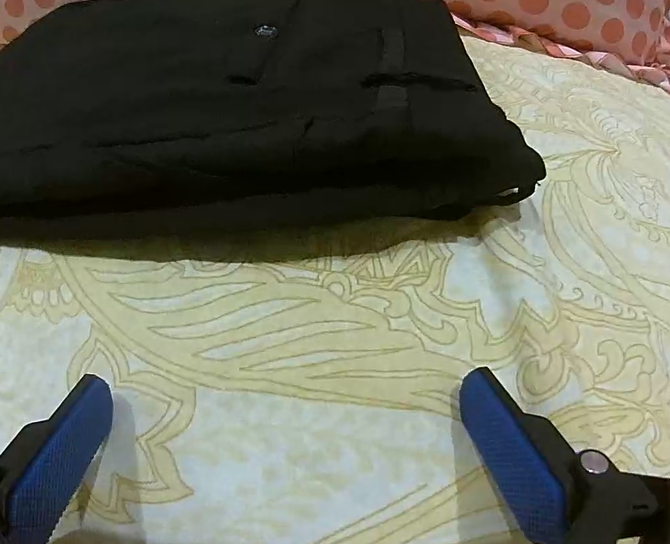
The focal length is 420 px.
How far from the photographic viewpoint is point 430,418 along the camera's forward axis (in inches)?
4.39

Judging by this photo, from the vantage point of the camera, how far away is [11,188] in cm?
12.4

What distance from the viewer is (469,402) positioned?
106 mm

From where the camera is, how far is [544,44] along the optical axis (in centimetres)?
30.6

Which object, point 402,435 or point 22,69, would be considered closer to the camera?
point 402,435

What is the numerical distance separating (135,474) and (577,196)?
0.208 m

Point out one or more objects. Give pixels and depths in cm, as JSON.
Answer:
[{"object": "small button", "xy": [266, 31], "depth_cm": 21.0}]

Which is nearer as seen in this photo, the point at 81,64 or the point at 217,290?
the point at 217,290

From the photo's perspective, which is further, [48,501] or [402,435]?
[402,435]

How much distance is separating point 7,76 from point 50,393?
0.234 m

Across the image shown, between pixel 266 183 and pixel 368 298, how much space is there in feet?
0.162

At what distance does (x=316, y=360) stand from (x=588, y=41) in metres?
0.390

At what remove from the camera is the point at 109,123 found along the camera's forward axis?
157 mm

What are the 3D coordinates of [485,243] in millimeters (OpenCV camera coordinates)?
(56, -10, 150)

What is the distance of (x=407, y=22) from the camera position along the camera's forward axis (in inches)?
8.35

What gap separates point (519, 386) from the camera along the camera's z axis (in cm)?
11.7

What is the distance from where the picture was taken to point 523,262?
5.39 inches

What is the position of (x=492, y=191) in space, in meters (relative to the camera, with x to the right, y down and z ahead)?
(0.057, -0.028, 0.142)
